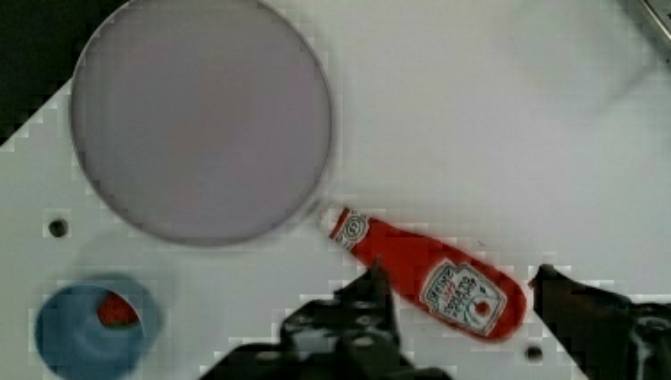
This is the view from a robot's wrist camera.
How far back from the lens is the spot at (x=270, y=361) in millimeters? Answer in a sentence.
I'd say 104 mm.
How much distance separates the camera from the ketchup in millimeters? Answer in a sentence.
It's 509 mm away.
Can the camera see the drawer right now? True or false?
False
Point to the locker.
I'd need a view that shows the locker, and this one doesn't.
